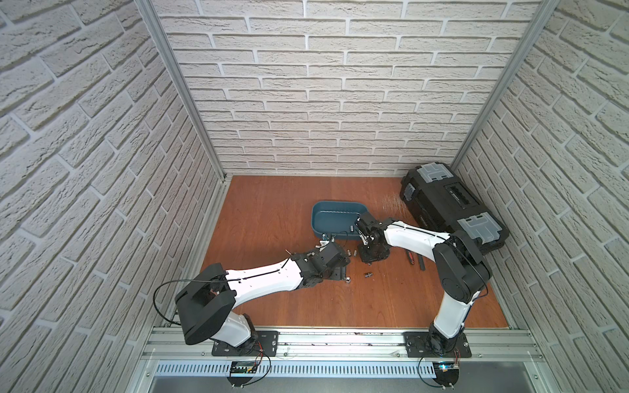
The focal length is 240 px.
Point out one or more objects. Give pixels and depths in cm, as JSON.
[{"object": "black grey toolbox", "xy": [431, 192], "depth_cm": 95.4}]
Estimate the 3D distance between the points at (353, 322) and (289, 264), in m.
0.390
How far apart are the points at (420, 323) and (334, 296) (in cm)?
30.0
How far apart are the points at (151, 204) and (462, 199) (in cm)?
109.6
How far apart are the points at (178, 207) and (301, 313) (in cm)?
60.3
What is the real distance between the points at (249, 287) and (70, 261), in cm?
40.3
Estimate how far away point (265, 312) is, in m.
0.820
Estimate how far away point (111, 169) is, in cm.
60.5
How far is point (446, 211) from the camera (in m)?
0.890
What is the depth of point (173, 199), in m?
0.871
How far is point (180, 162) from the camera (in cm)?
90.9
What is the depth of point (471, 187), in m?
1.079
